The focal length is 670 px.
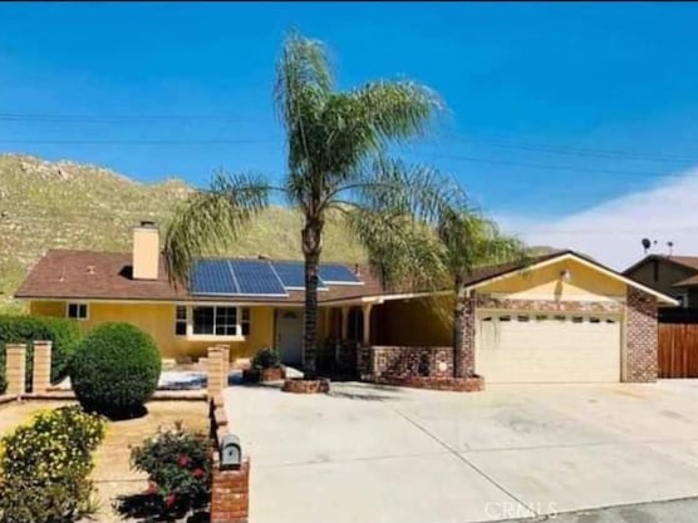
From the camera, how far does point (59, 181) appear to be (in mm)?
39219

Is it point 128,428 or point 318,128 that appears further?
point 318,128

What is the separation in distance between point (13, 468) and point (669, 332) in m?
17.1

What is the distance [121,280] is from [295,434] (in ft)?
48.3

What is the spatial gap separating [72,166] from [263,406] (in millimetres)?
33084

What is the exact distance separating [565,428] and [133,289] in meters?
15.7

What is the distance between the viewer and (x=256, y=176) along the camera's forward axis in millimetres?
14957

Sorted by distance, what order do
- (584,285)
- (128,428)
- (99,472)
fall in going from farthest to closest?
(584,285) > (128,428) > (99,472)

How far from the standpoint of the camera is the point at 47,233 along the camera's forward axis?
116 feet

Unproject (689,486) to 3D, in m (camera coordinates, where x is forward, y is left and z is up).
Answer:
(7.52, -3.82, -2.52)

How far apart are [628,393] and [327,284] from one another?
40.0ft

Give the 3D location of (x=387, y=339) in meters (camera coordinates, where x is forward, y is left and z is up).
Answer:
(22.95, -1.31, -2.66)

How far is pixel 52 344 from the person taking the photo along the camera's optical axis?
51.6ft

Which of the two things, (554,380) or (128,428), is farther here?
(554,380)

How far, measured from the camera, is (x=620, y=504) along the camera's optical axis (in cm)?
686

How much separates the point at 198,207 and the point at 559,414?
8408mm

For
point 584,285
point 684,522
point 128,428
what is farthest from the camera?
point 584,285

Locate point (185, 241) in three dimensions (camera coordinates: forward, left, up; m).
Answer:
(14.35, 3.50, 0.43)

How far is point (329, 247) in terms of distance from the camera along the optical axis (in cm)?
2435

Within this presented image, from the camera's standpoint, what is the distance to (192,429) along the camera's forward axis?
37.3 feet

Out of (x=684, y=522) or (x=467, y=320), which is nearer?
(x=684, y=522)

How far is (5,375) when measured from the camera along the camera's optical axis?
1436cm

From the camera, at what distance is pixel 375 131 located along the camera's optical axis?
47.3 ft
